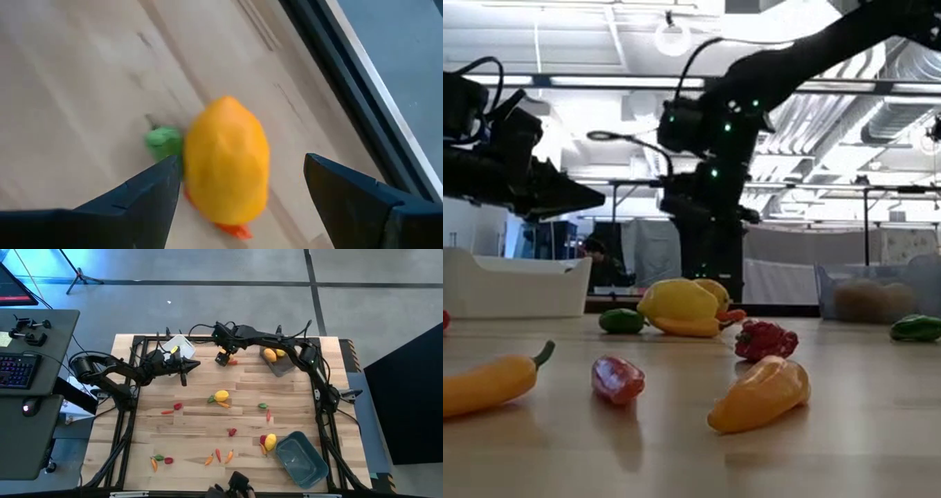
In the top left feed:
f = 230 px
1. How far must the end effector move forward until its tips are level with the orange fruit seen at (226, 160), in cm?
0.8
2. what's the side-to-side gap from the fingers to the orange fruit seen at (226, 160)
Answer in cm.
left: 1.0
